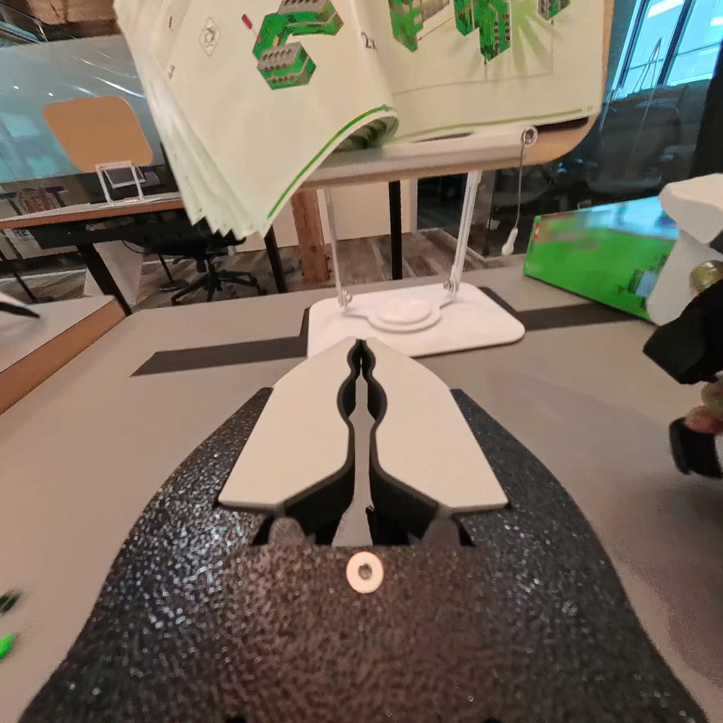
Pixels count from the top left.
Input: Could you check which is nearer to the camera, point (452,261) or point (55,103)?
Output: point (55,103)
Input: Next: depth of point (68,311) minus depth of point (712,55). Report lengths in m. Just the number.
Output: -2.96
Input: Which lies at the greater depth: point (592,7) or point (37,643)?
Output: point (592,7)
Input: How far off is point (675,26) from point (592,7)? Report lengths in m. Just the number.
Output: 6.16
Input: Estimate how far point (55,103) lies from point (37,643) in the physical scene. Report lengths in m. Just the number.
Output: 1.90
